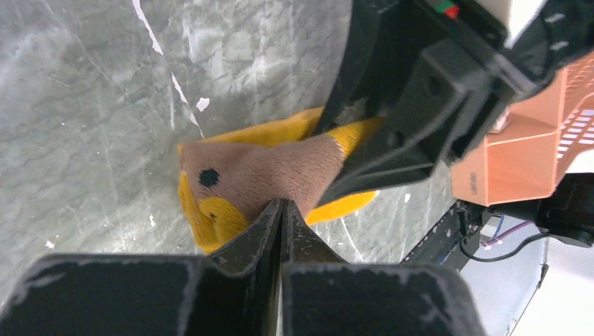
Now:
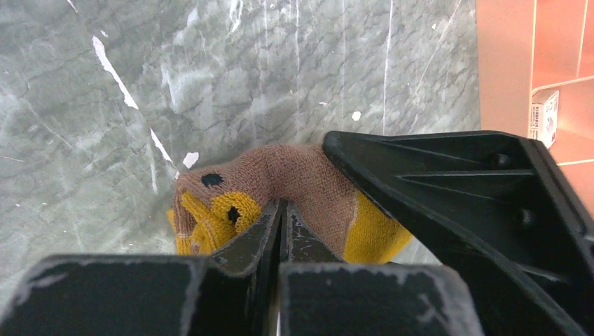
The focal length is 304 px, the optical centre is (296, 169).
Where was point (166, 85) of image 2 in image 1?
[186, 37]
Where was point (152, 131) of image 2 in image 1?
[173, 75]
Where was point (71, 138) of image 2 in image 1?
[109, 72]
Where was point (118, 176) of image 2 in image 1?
[144, 110]
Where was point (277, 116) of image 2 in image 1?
[274, 76]
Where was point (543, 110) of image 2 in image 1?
hidden
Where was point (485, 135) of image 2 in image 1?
moved
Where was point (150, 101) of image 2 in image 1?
[173, 49]
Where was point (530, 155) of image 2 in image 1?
moved
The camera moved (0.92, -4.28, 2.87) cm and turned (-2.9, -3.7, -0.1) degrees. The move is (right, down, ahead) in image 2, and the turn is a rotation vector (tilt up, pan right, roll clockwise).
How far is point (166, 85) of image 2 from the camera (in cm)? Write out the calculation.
In image 1: (186, 37)
Lens distortion: small
Without the rotation = (186, 37) rotated by (2.9, 3.7, 0.1) degrees = (206, 21)
Shift in y = 21 − 85 = -64 px
Pixels from centre = 21 − 169 = -148 px
Depth = (focal length × move down − pixels from centre × move ahead) / shift = (304 × (-4.28) − (-148) × 2.87) / (-64) = (-1301.12 − (-424.76)) / (-64) = -876.36 / (-64) = 13.7 cm
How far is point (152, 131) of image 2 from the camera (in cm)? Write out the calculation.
In image 1: (173, 75)
Lens distortion: small
Without the rotation = (173, 75) rotated by (2.9, 3.7, 0.1) degrees = (194, 60)
Shift in y = 60 − 131 = -71 px
Pixels from centre = 60 − 169 = -109 px
Depth = (focal length × move down − pixels from centre × move ahead) / shift = (304 × (-4.28) − (-109) × 2.87) / (-71) = (-1301.12 − (-312.83)) / (-71) = -988.29 / (-71) = 13.9 cm
